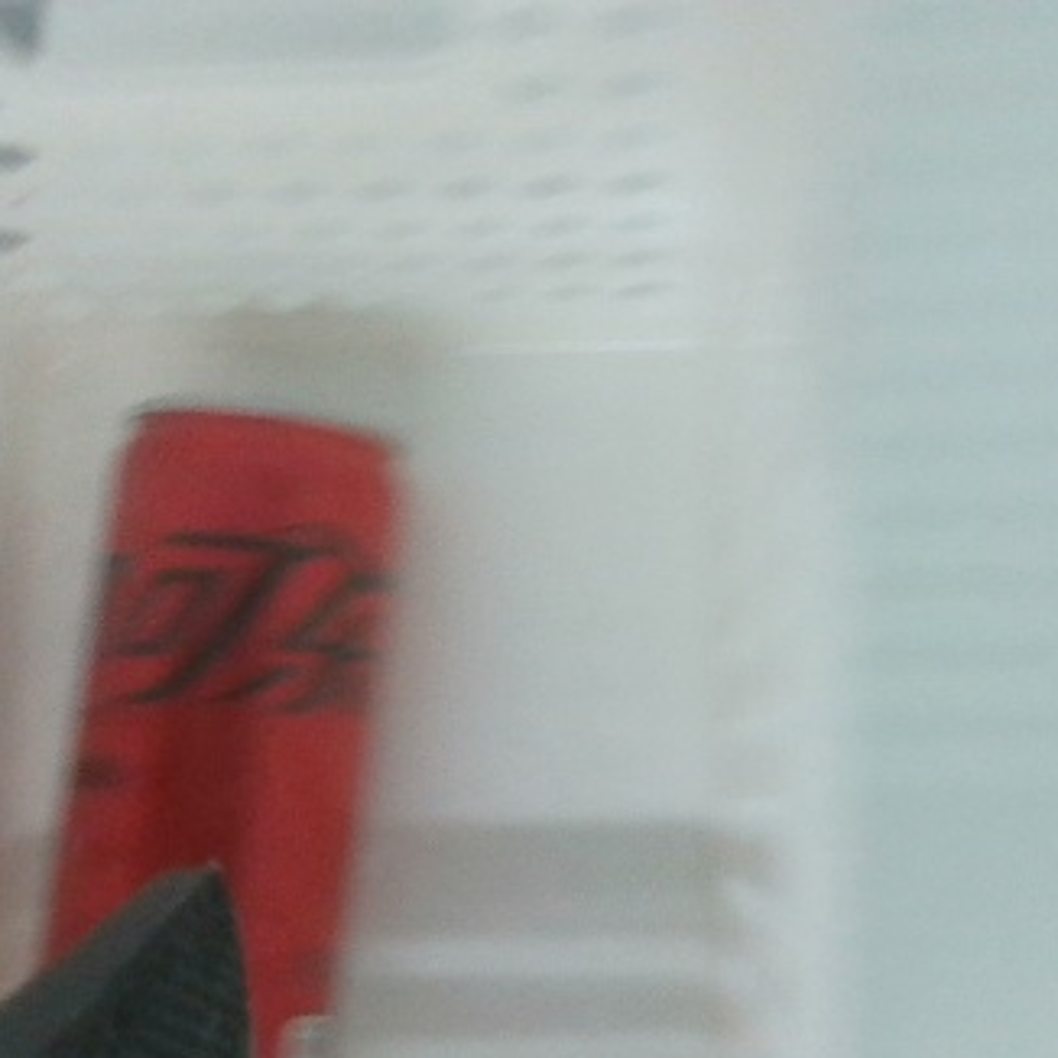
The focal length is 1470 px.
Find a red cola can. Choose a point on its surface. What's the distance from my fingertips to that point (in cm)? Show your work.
Where the fingertips would meet: pixel (697, 966), depth ~ 11.9 cm
Red cola can: pixel (254, 498), depth ~ 25.3 cm
Ahead = object depth - fingertip depth = 25.3 - 11.9 = 13.4 cm
Right of the fingertips ~ -7.2 cm
Down from the fingertips ~ -4.6 cm
Total distance = sqrt(ahead**2 + right**2 + down**2) = sqrt(13.4**2 + (-7.2)**2 + (-4.6)**2) = 15.9 cm
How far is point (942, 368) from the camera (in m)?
0.349
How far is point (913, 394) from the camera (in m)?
0.348
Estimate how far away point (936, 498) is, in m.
0.343
